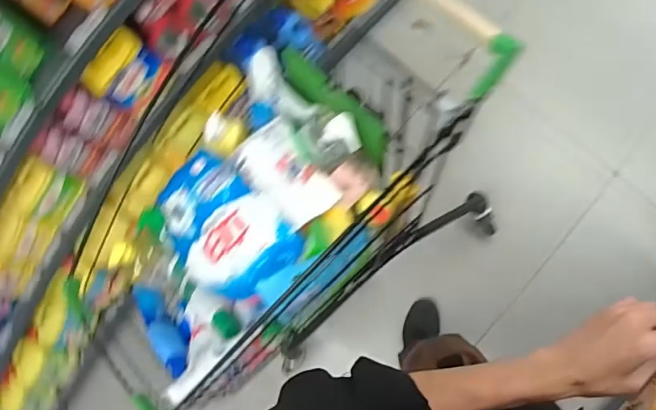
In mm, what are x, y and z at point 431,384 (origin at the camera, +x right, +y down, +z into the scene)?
(81, 155, 402)

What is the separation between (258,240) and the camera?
33.56 inches

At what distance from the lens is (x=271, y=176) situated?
0.887 metres

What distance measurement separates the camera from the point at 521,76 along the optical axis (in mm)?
1607

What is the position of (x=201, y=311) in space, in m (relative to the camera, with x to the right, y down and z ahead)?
(-0.258, 0.208, 0.956)

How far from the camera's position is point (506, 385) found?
0.386m

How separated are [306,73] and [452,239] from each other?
2.579 feet

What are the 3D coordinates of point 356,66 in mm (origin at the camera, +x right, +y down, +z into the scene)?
(82, -432, 1523)

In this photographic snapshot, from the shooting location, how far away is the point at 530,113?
1562mm

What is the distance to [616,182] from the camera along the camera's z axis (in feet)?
4.389

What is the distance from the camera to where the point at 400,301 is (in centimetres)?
151.0

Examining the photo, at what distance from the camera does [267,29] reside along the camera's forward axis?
1275 millimetres

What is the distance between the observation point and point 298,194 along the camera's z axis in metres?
0.856
